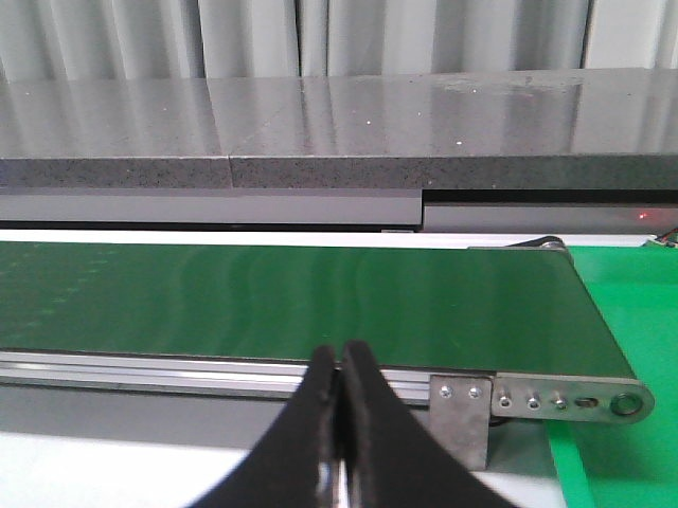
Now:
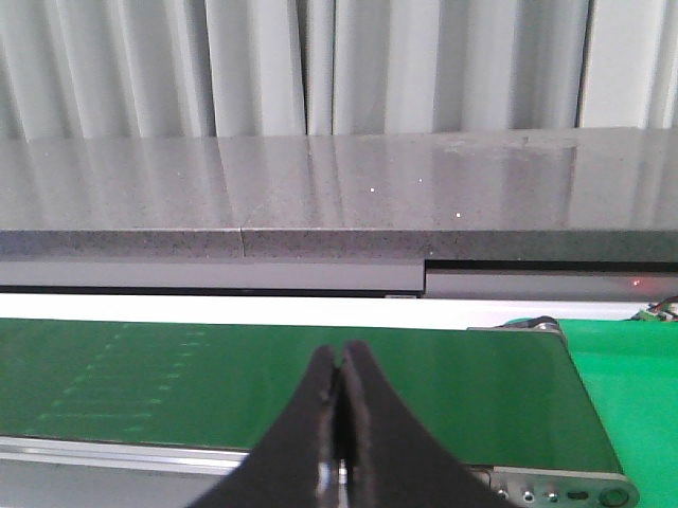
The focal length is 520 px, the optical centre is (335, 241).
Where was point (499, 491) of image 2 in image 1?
[502, 398]
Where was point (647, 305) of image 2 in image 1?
[654, 235]
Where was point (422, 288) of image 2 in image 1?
[419, 222]
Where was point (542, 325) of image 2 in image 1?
[547, 244]
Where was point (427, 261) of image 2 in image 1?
[425, 192]
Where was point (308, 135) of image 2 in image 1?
[302, 77]
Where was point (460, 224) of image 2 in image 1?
[461, 151]
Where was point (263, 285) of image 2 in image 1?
[253, 218]
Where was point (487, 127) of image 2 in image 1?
[489, 68]
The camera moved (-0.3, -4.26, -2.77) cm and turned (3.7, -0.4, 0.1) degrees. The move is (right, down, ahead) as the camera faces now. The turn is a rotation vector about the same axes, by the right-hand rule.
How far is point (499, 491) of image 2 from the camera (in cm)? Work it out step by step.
Same point in image 1: (502, 398)
Lens distortion: small
Without the rotation = (502, 398) rotated by (-3.7, 0.4, -0.1) degrees = (510, 436)
Disparity in y = 436 − 491 = -55 px
Pixels from centre = 436 − 241 = 195 px
Depth = (focal length × move down − pixels from centre × move ahead) ÷ disparity = (520 × (-4.26) − 195 × (-2.77)) ÷ (-55) = (-2215.2 − (-540.15)) ÷ (-55) = -1675.05 ÷ (-55) = 30.5 cm
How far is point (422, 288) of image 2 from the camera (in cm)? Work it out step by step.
Same point in image 1: (419, 222)
Lens distortion: small
Without the rotation = (419, 222) rotated by (-3.7, 0.4, -0.1) degrees = (423, 255)
Disparity in y = 255 − 288 = -33 px
Pixels from centre = 255 − 241 = 14 px
Depth = (focal length × move down − pixels from centre × move ahead) ÷ disparity = (520 × (-4.26) − 14 × (-2.77)) ÷ (-33) = (-2215.2 − (-38.78)) ÷ (-33) = -2176.42 ÷ (-33) = 66.0 cm
